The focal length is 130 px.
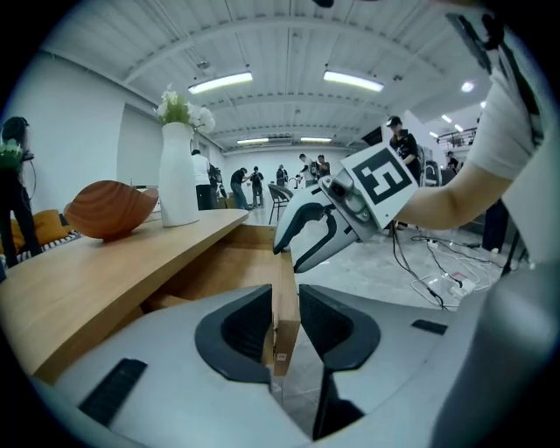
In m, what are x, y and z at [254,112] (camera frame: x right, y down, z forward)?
(-0.775, -2.997, 2.929)

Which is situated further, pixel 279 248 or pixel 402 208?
pixel 279 248

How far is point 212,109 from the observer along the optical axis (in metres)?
2.342

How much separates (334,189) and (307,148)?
543.1cm

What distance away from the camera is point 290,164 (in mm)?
4704

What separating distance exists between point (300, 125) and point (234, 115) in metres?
2.159

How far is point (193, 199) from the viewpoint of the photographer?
27.5 cm

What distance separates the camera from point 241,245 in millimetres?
407

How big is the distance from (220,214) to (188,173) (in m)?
0.146

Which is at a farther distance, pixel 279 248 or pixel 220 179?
pixel 220 179

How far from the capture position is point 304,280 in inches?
29.11

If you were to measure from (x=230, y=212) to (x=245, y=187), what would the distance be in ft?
13.984

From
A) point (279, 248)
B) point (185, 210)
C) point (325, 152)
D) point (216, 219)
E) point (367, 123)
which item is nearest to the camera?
point (279, 248)

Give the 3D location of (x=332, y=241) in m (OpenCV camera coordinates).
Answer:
(0.066, 0.024, 0.166)

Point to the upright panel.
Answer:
(283, 297)

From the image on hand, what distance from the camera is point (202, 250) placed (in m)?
0.154

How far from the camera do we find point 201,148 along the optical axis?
144.59 inches

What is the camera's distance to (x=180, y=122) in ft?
0.680
